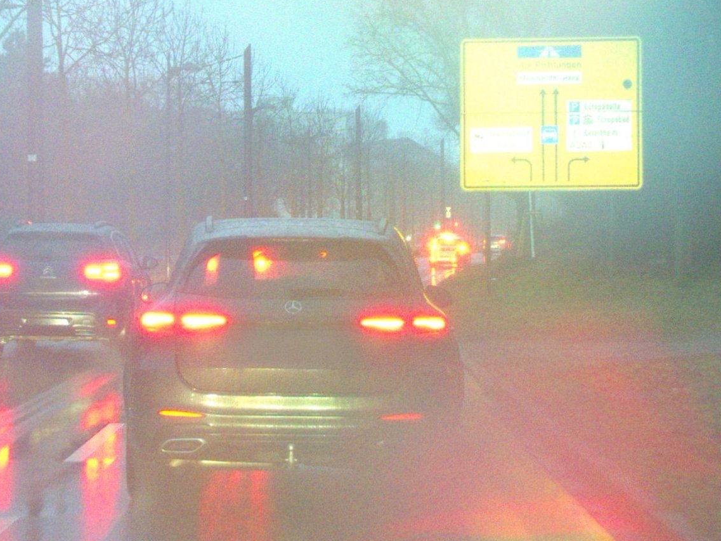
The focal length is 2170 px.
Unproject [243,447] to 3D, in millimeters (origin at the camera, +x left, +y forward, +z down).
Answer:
(590, 10968, 889)

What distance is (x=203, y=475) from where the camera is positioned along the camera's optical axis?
1094cm

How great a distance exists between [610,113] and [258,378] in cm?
3178

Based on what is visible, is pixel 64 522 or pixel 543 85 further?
pixel 543 85

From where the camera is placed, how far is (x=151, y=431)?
36.2 ft

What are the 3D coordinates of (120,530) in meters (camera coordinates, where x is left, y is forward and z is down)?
(1.22, 10.97, 1.31)

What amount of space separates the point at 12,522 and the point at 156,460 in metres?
0.80

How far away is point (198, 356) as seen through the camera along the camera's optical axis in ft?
36.1

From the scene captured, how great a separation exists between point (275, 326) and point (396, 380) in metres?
0.67

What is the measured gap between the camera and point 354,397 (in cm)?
1101

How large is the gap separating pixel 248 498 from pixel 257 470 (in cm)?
14

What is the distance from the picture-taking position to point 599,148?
1660 inches

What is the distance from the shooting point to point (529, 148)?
42336 mm

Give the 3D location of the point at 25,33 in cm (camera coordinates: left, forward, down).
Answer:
(555, 3582, -389)

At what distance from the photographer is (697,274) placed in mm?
46910

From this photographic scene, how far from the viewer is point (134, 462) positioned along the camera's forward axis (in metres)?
11.0

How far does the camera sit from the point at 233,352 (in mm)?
10996

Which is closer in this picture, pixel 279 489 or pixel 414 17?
pixel 279 489

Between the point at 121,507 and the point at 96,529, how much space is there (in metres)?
0.17

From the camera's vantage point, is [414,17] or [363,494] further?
[414,17]

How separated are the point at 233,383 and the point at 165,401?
0.35 m
